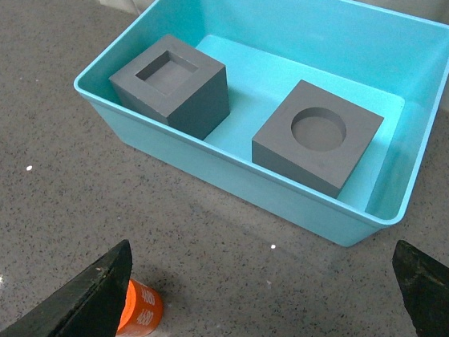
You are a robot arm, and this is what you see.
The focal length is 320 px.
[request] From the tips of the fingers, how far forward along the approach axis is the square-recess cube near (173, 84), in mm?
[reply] 278 mm
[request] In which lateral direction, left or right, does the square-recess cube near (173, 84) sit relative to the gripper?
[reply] Left
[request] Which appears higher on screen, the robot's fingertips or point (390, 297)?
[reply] The robot's fingertips
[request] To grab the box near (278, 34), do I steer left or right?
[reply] Right
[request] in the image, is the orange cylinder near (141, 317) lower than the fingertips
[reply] Yes
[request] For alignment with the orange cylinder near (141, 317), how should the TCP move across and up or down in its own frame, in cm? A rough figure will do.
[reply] 8 cm to the left / 15 cm down
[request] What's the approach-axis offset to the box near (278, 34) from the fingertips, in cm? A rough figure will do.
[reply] 39 cm
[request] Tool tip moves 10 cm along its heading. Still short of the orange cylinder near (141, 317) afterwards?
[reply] No
